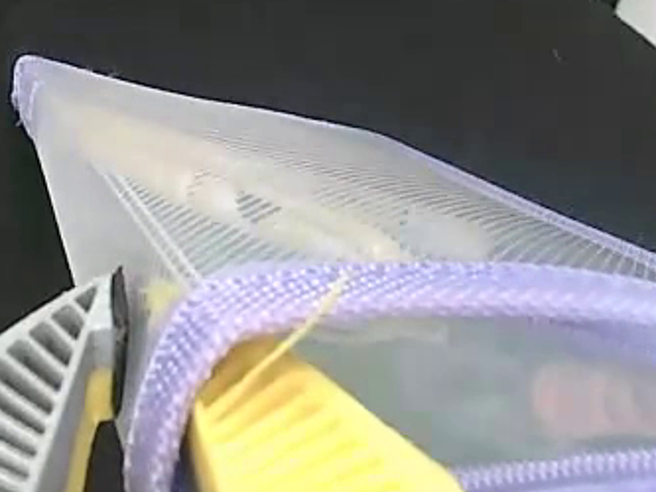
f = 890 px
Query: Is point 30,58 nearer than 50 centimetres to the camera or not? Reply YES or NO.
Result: YES
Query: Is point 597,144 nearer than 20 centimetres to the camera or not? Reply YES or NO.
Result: NO
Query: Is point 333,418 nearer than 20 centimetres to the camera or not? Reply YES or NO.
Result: YES
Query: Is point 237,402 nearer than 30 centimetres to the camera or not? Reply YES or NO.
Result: YES
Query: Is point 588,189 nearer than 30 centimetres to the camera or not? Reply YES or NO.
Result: NO
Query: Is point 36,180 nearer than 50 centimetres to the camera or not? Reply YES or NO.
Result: YES
